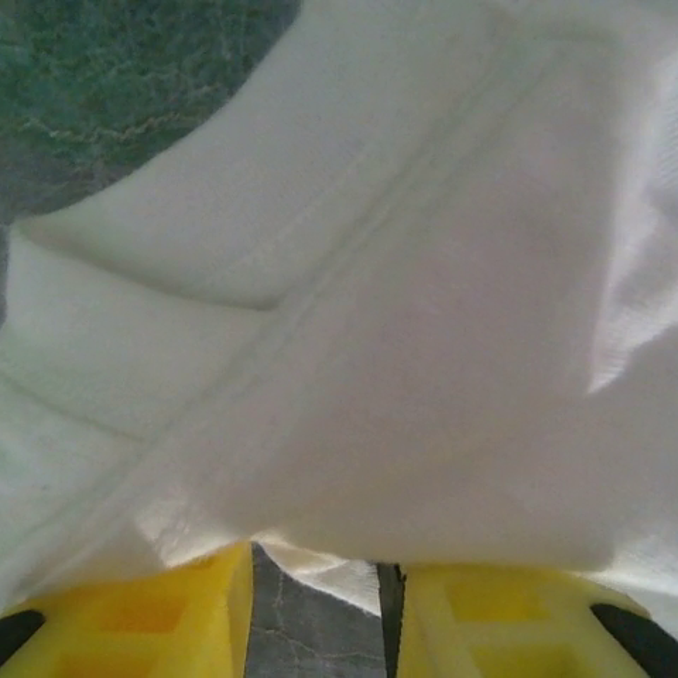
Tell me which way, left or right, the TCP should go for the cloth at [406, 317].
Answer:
right
